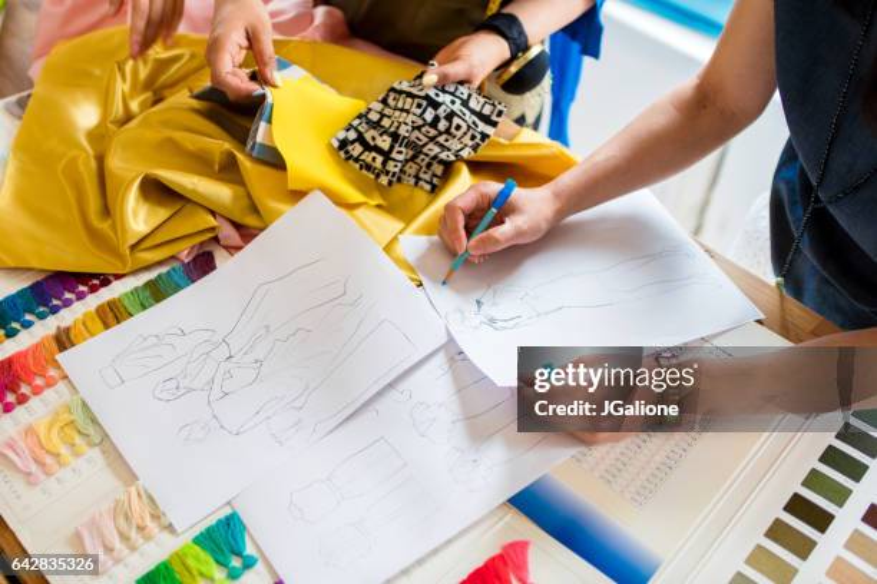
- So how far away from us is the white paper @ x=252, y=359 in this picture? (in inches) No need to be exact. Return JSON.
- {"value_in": 40}
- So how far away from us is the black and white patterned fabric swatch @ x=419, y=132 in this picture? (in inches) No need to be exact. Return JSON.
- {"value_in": 45}
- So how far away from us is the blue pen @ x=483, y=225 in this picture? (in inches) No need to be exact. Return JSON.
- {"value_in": 43}
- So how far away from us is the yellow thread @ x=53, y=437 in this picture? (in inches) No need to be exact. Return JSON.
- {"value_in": 38}
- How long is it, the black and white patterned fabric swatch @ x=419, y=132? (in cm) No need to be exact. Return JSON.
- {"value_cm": 17}
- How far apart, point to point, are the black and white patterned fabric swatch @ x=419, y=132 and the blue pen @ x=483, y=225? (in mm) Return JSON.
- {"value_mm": 121}
